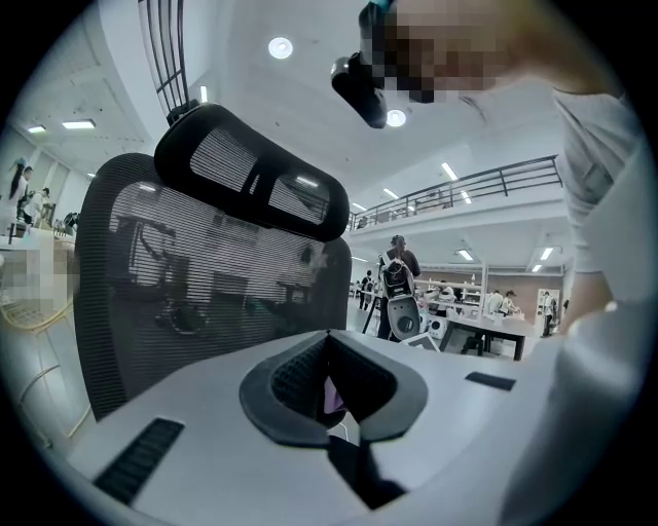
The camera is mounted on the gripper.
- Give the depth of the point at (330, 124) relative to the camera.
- about 4.14 m
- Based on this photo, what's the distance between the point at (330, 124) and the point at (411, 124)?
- about 2.52 m
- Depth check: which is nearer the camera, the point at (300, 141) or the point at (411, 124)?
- the point at (411, 124)
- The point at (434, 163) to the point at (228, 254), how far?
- about 6.39 m
